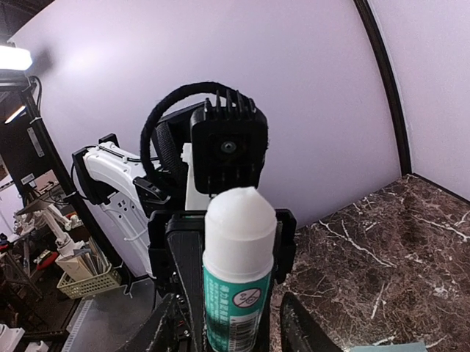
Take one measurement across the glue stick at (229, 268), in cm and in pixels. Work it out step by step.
Actual span ≈ 2.1 cm
Edges: (203, 267), (270, 271)
Span in pixels = √((270 − 203)² + (271 − 267)²) = 67 px
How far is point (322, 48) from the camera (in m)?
0.59
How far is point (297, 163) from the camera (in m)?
0.69
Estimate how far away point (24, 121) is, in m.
0.66
